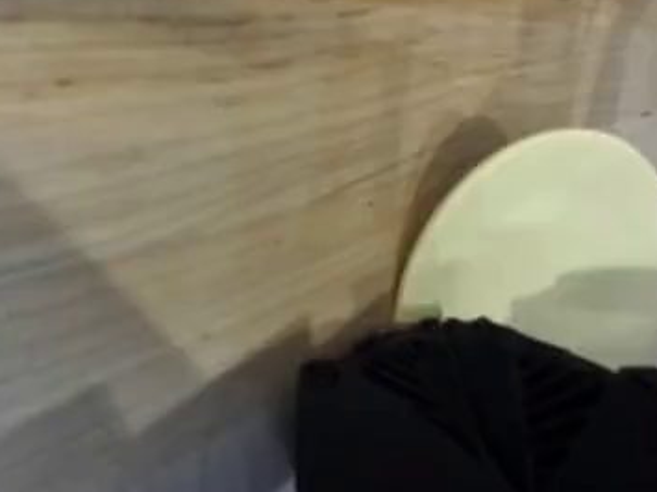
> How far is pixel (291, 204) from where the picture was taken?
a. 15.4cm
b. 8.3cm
a.
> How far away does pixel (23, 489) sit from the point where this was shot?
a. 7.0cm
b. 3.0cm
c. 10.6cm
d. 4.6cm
c.
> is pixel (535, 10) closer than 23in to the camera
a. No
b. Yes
b.
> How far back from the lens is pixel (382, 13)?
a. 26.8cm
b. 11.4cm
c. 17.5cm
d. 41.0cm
c.
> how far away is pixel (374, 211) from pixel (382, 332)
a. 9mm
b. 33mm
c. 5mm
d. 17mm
b.
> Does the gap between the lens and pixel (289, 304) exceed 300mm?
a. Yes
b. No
b.
